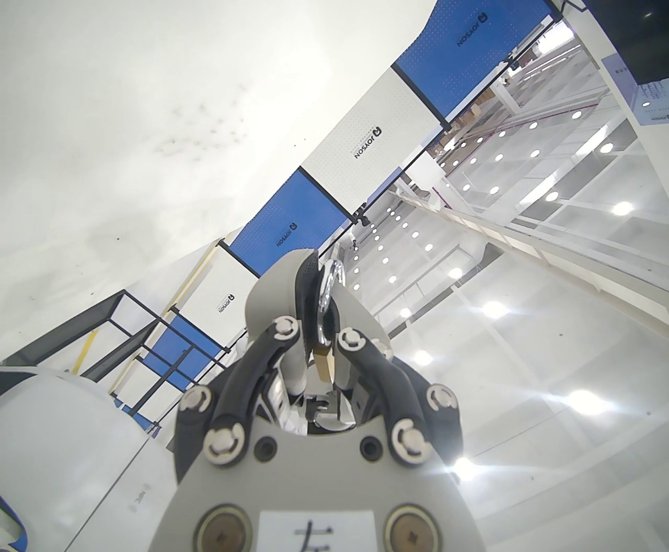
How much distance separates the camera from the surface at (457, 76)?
251 cm
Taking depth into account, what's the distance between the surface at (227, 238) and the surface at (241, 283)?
83 cm
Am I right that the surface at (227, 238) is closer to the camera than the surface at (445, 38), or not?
no
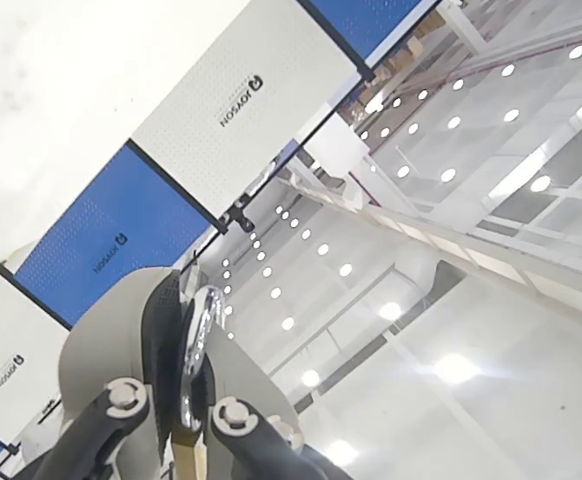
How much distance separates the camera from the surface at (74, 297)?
325 cm
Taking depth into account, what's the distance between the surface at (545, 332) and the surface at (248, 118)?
800 cm
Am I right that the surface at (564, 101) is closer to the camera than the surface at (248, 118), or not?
no
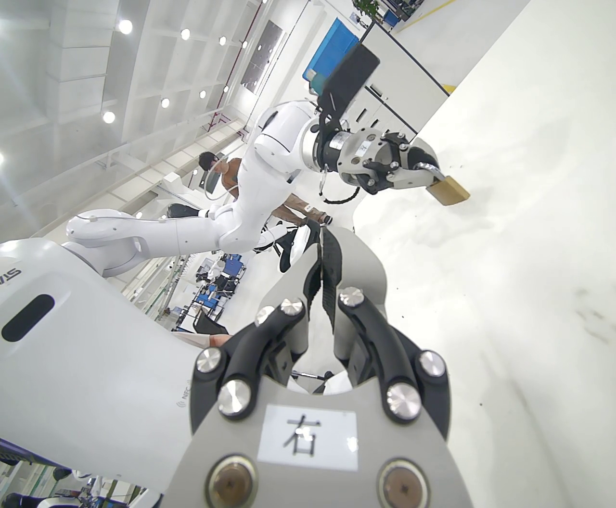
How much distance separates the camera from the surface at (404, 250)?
38 cm
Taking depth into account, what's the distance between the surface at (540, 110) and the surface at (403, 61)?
205 cm
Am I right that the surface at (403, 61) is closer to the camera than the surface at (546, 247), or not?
no
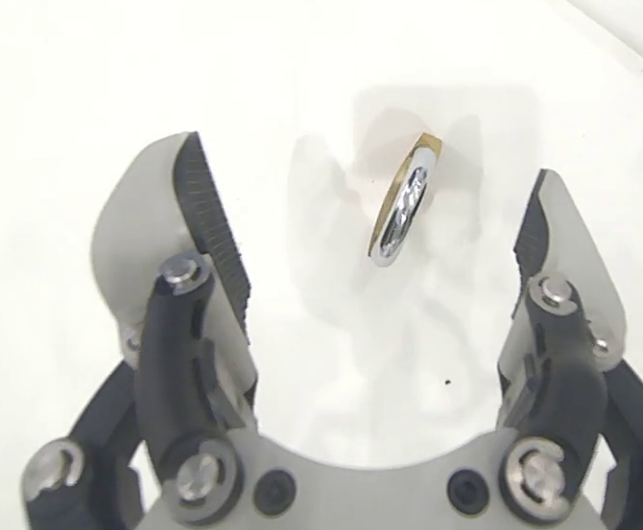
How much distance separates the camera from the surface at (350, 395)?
21 cm
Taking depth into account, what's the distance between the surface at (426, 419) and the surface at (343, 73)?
15 cm
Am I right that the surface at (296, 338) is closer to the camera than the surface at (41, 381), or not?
yes
